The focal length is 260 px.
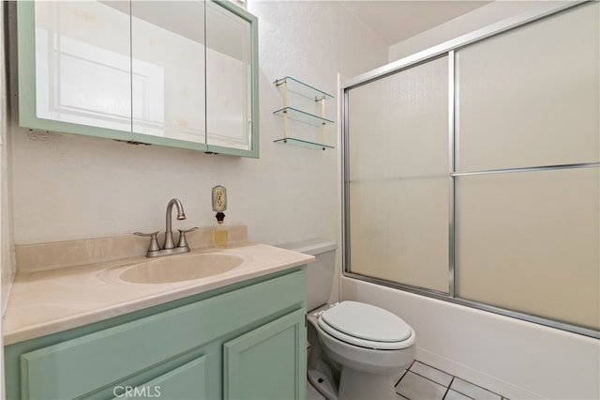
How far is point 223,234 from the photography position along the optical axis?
1.17 meters

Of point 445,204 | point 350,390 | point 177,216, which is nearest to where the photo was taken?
point 177,216

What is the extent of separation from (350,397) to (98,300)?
3.74 ft

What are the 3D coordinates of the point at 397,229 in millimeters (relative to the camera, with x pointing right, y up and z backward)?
(639, -193, -1703)

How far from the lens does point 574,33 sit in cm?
114

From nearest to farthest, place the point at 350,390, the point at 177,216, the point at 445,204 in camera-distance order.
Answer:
the point at 177,216 < the point at 350,390 < the point at 445,204

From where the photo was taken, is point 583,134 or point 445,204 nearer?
point 583,134

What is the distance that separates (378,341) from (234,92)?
1260mm

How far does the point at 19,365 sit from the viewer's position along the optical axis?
1.50 feet

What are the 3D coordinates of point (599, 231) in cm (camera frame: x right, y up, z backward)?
(126, -13, -110)

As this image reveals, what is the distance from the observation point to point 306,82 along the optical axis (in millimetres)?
1653

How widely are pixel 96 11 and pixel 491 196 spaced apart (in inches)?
72.9

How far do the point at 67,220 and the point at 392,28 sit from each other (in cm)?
257

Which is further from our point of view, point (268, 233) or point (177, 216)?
point (268, 233)

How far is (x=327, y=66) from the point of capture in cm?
182

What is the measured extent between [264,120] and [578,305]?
5.54 ft

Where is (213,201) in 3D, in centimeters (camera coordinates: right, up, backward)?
(-38, -1, -114)

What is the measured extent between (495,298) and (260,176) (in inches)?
54.2

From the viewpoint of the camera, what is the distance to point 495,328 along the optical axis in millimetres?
1306

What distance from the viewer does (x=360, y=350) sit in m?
1.05

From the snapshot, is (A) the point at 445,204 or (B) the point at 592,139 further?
(A) the point at 445,204

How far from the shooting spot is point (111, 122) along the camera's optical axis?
2.94ft

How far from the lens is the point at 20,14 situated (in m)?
0.74
